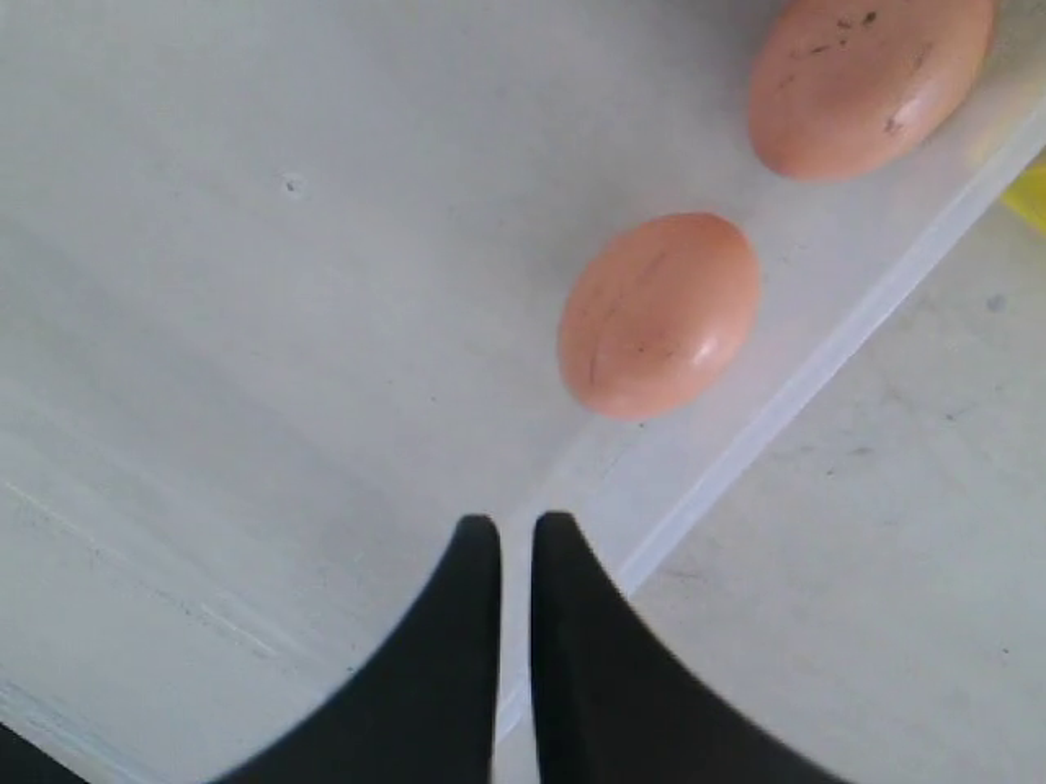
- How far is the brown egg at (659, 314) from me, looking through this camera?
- I'd estimate 18.5cm.
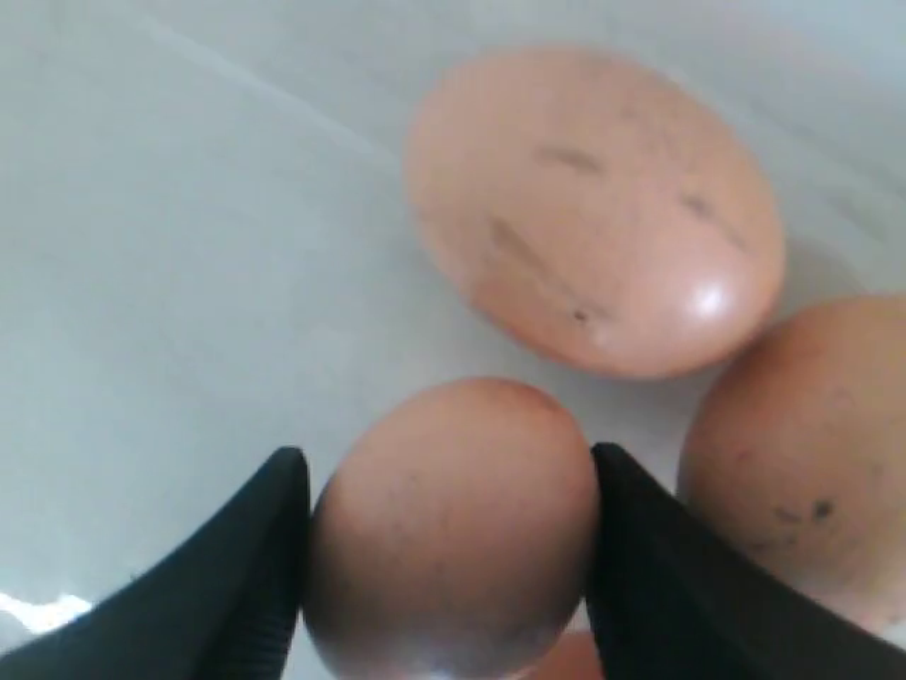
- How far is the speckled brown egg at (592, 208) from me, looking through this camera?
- I'd estimate 8.9cm.
